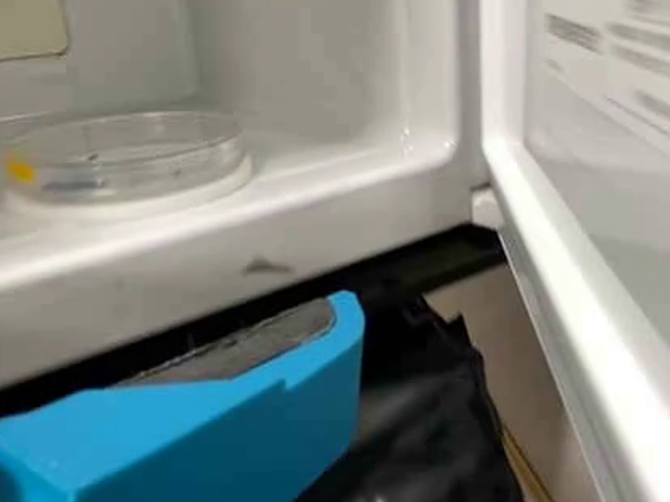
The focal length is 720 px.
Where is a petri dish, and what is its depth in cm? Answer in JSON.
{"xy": [147, 161], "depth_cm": 28.1}
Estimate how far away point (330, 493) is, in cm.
25.0
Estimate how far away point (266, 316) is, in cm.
27.9
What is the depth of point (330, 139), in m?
0.37
